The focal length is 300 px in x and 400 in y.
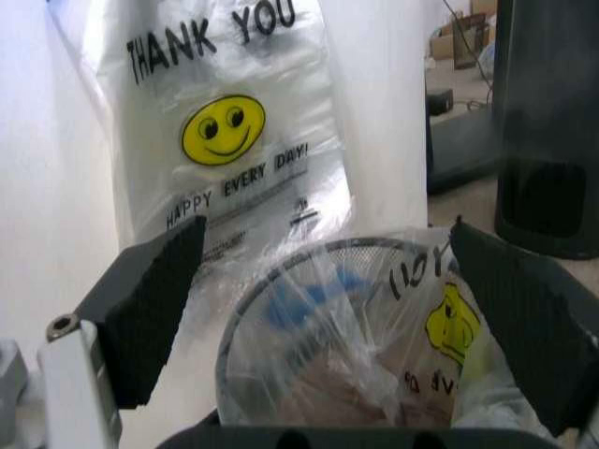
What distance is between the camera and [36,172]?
0.319 metres

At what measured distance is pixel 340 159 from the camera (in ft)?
1.518

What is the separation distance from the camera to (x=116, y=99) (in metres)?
0.261

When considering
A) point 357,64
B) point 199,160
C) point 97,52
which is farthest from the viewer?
point 357,64

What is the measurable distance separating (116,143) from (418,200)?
646 mm

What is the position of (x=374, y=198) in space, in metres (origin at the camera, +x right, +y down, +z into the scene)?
(0.164, -0.044, 0.644)

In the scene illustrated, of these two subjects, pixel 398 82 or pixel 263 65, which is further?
pixel 398 82

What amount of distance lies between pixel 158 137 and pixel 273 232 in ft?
0.599

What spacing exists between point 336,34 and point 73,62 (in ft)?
1.260

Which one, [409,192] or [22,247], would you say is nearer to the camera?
[22,247]

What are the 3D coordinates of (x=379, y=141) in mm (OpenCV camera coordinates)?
(168, -130, 623)

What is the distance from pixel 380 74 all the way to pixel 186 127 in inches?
15.67

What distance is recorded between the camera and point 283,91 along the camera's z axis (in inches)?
15.91

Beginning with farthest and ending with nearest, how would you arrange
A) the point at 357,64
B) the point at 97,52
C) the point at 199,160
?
the point at 357,64, the point at 199,160, the point at 97,52

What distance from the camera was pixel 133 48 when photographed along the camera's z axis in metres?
0.290

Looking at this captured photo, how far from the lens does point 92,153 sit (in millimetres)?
343

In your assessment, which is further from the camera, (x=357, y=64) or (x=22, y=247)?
(x=357, y=64)

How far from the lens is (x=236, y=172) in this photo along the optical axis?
0.402 metres

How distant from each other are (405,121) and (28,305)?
667 mm

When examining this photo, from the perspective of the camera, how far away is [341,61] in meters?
0.536

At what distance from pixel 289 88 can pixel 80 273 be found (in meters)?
0.309

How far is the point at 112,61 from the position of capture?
0.260 metres

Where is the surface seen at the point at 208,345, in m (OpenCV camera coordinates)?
(-0.139, 0.139, 0.473)
